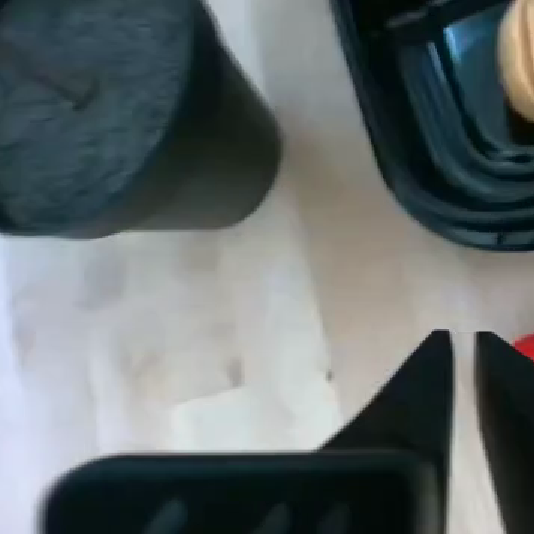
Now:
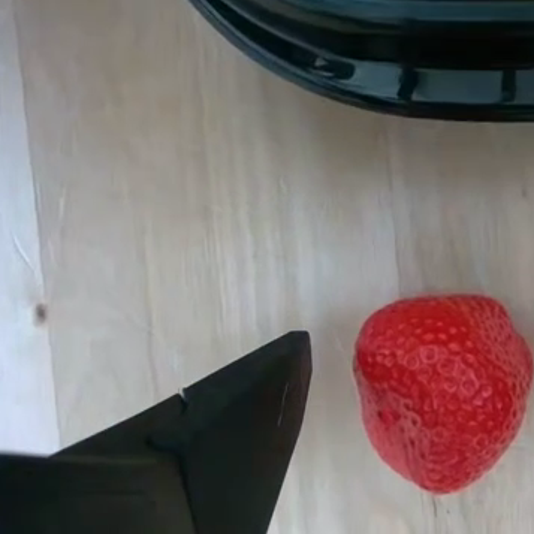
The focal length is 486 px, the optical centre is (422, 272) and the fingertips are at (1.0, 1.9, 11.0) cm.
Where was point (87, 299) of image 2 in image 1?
[353, 365]
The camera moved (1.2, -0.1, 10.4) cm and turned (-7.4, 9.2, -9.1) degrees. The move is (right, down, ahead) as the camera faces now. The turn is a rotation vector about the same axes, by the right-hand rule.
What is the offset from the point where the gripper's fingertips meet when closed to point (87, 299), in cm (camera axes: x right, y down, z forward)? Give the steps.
In image 1: (353, 365)
Lens distortion: small
Without the rotation = (353, 365) rotated by (7.4, -9.2, 9.1) degrees = (263, 285)
Shift in x = 263 − 87 = 176 px
Pixels from centre = 263 − 422 = -159 px
Depth = (focal length × move right − pixels from centre × move ahead) ÷ shift = (486 × 1.2 − (-159) × 10.4) ÷ 176 = (583.2 − (-1653.6)) ÷ 176 = 2236.8 ÷ 176 = 12.7 cm
Right of the camera = (x − centre x) × depth ÷ focal length = (87 − 422) × 12.7 ÷ 486 = -8.8 cm
Down from the camera = (y − centre y) × depth ÷ focal length = (299 − 272) × 12.7 ÷ 486 = 0.7 cm
Offset = (right, down, depth) − fingertips = (-8.8, 0.7, 12.7) − (1.0, 1.9, 11.0) = (-9.8, -1.2, 1.7) cm
Between the fingers? no
